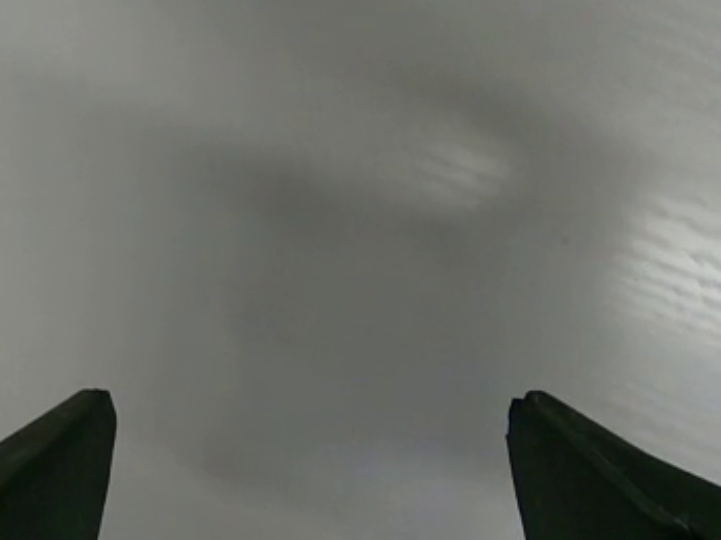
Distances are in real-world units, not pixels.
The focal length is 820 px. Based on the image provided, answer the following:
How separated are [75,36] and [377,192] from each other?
94 millimetres

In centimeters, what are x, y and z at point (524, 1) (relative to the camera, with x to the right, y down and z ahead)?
(3.9, -6.5, 20.1)

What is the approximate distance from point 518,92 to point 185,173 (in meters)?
0.090

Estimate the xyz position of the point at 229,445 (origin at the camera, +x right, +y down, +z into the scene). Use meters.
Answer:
(-0.038, 0.050, 0.231)

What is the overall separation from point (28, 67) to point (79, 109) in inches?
0.77

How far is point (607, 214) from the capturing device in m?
0.204

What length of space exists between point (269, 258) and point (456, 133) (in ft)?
0.195

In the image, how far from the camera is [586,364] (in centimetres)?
21.0

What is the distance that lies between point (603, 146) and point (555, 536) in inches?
4.38

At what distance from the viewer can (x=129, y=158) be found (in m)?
0.225

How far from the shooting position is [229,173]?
0.722ft

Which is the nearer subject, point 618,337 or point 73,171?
point 618,337

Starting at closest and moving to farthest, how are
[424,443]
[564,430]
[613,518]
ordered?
[613,518] → [564,430] → [424,443]

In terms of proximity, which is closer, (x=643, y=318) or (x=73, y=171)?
(x=643, y=318)

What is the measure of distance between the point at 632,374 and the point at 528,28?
0.090 meters

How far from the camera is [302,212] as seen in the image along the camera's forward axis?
21.8 cm

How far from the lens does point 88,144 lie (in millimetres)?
226

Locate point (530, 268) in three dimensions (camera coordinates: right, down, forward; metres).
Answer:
(0.043, 0.000, 0.209)

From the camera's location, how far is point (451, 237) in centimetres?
21.2

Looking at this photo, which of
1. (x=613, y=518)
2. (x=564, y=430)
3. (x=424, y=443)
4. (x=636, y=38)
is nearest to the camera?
(x=613, y=518)

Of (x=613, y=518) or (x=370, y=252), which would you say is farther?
(x=370, y=252)

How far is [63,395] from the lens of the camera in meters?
0.239

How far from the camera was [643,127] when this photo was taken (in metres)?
0.200
